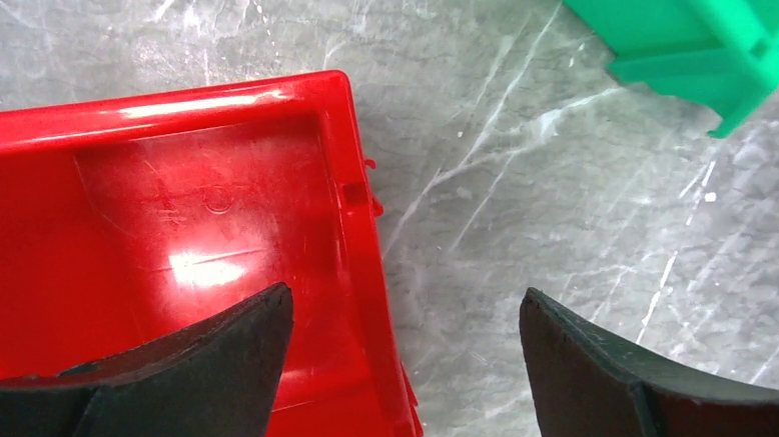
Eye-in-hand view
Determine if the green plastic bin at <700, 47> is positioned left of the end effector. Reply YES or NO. NO.
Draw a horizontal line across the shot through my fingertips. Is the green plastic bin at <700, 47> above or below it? Above.
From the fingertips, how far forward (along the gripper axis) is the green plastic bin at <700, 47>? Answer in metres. Roughly 0.082 m.
